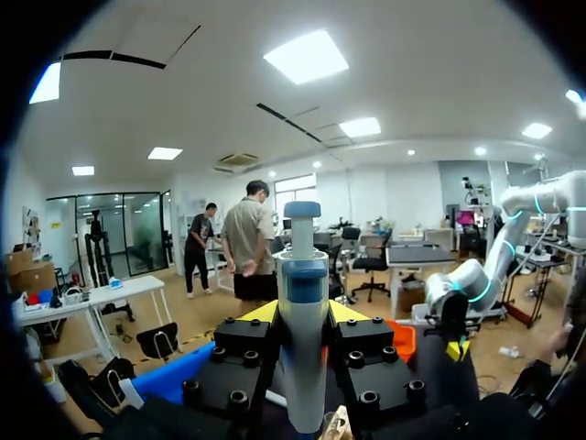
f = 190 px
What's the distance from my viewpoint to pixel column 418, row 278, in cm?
234.2 centimetres.
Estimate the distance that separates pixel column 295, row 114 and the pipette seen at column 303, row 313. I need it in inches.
110.4 inches.
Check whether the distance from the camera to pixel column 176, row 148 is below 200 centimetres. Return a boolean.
False
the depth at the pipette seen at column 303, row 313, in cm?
8.6 centimetres.
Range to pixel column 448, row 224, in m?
3.969 metres.
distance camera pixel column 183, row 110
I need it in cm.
172.3 centimetres.
